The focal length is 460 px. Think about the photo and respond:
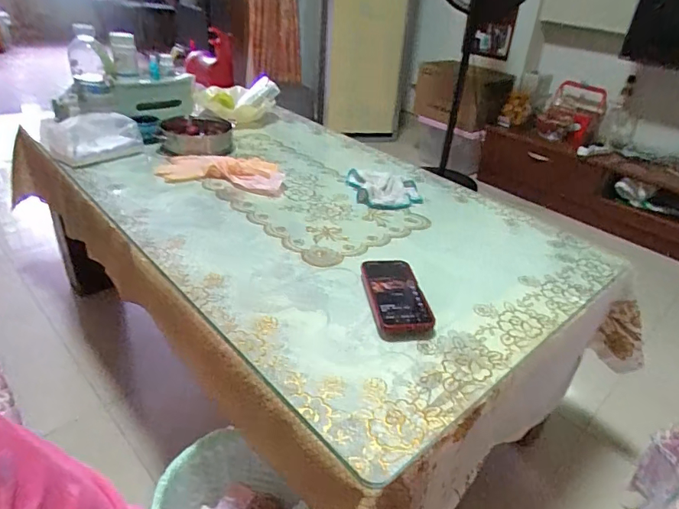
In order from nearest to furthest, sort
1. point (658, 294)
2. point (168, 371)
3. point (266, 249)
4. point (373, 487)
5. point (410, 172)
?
point (373, 487) → point (266, 249) → point (410, 172) → point (168, 371) → point (658, 294)

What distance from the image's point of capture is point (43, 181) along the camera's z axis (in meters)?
1.178

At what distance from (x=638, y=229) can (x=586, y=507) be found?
1.562 meters

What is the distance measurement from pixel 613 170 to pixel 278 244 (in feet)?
6.791

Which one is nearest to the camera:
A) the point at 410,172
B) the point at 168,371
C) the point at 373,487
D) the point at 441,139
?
the point at 373,487

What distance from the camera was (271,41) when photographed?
2321 mm

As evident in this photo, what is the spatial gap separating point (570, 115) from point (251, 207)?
7.372 feet

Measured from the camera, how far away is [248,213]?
2.900 ft

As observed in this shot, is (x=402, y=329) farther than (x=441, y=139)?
No

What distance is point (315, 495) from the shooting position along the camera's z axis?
20.60 inches

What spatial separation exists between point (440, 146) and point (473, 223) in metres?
1.943

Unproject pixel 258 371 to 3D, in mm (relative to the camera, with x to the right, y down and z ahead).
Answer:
(-94, 139, 555)

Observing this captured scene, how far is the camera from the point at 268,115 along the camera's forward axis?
1.492 meters

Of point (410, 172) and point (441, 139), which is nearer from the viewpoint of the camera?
point (410, 172)

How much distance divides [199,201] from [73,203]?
0.880ft

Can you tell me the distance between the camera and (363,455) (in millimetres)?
471

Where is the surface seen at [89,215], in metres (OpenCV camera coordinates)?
(-0.475, -0.075, 0.930)

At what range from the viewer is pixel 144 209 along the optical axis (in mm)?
890

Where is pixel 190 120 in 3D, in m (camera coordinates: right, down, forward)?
(-0.369, -0.336, 1.197)

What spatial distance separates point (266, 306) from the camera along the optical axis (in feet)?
2.188

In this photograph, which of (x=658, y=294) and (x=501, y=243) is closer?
(x=501, y=243)

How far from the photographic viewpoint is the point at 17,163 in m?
1.270

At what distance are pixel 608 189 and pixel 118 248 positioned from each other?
2229 millimetres
